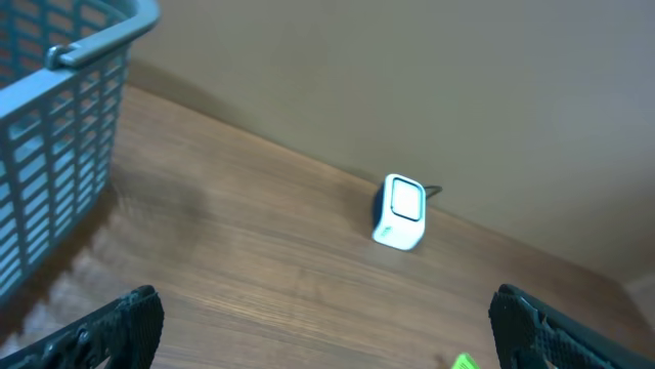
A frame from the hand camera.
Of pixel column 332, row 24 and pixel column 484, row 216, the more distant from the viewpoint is pixel column 484, row 216.
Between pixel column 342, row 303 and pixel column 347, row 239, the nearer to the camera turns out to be pixel column 342, row 303.
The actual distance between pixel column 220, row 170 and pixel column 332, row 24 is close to 31.8 cm.
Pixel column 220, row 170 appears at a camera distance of 59.9 cm.
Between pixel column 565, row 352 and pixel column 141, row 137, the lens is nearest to pixel column 565, row 352.
